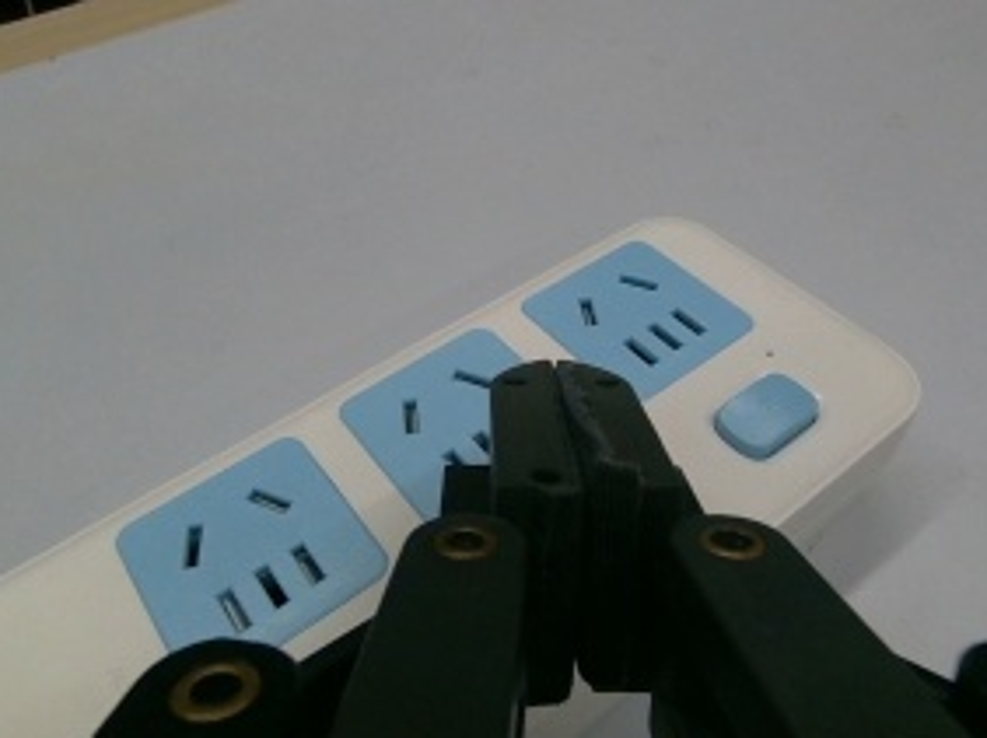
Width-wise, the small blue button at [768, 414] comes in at 0.5 in.
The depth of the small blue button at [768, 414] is 5.2 in.
